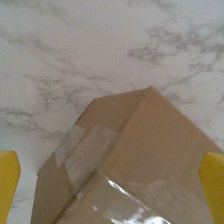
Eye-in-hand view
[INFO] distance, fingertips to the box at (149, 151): 2.1in
